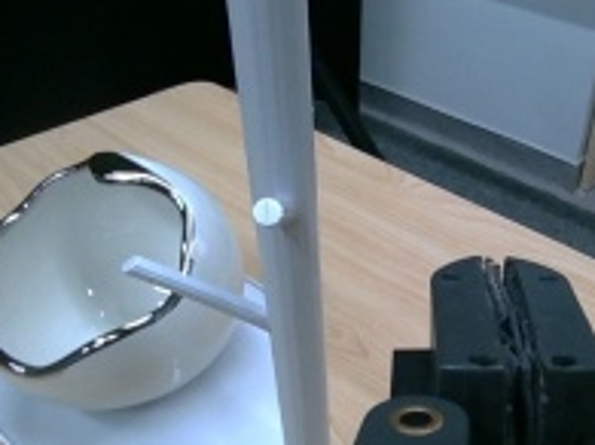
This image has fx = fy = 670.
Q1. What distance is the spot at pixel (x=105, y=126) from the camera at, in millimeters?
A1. 685 mm

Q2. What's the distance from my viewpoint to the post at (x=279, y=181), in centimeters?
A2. 20.0 cm

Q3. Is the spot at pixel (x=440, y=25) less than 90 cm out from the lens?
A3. no

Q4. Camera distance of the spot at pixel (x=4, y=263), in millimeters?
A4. 383 mm

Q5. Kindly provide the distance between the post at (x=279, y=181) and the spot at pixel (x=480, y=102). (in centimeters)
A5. 162.7 cm

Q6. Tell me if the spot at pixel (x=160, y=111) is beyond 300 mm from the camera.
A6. yes

